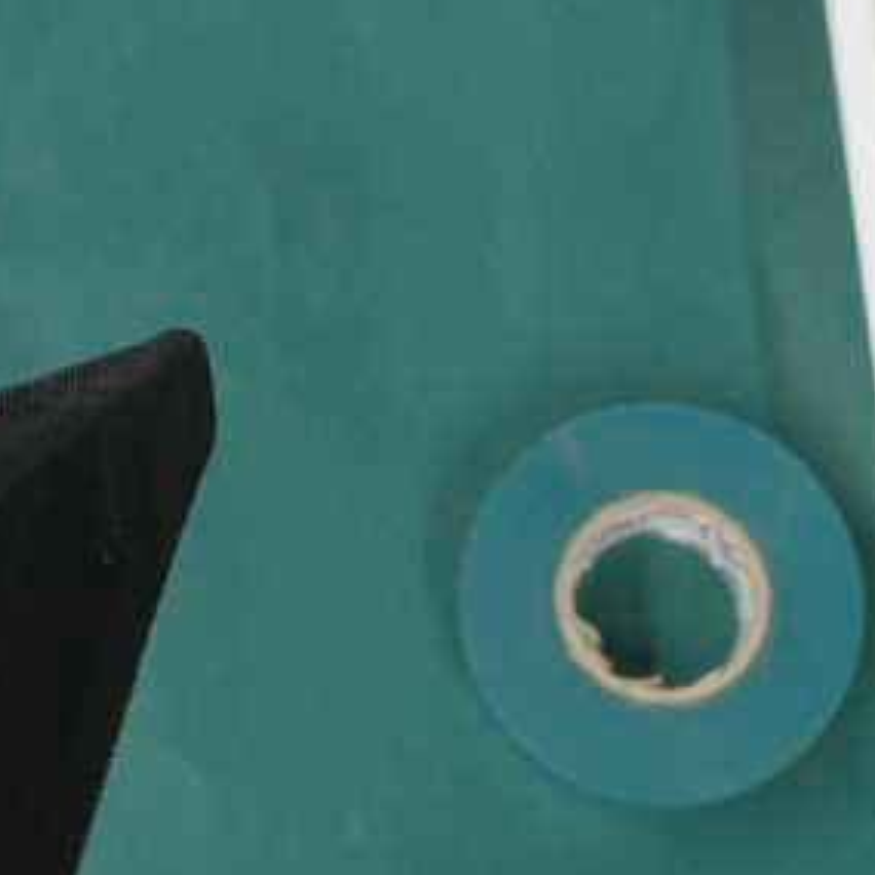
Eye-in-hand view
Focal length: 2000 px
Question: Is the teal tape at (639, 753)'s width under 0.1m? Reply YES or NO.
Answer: YES

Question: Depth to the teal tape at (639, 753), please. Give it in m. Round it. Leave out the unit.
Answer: 0.34

